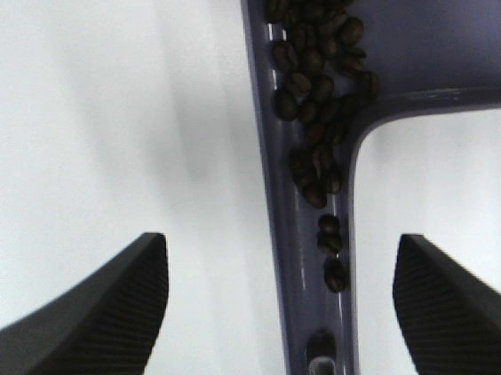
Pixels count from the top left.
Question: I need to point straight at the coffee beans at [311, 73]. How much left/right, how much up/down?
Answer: right: 0.4 inches and up: 1.7 inches

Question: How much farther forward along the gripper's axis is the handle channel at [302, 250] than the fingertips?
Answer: approximately 1.9 inches

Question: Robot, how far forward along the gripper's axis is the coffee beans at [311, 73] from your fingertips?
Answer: approximately 2.0 inches

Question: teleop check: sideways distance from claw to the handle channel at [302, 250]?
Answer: right: 0.3 inches

